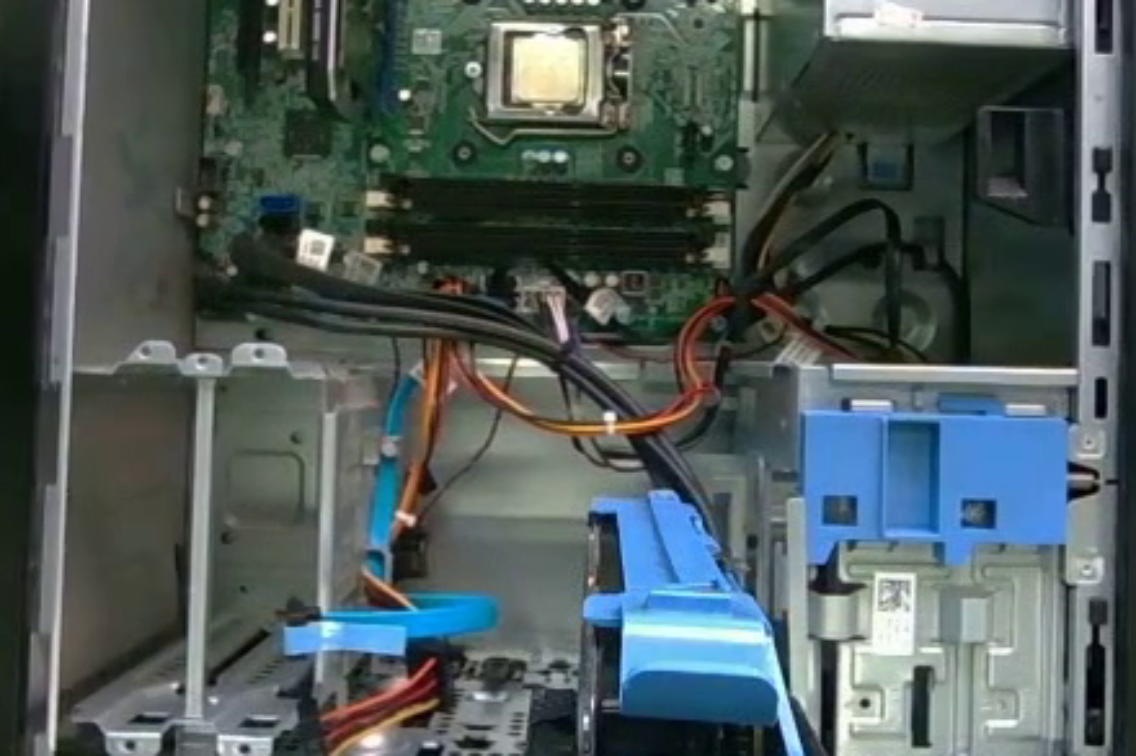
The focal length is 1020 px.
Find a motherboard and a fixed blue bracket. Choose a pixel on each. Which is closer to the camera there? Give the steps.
Motherboard: at (473, 39), depth ≈ 46.4 cm
Fixed blue bracket: at (961, 478), depth ≈ 30.8 cm
Compare the depths: 30.8 < 46.4
Answer: fixed blue bracket
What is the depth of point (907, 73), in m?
0.358
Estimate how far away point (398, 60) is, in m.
0.463
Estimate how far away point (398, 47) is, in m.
0.464
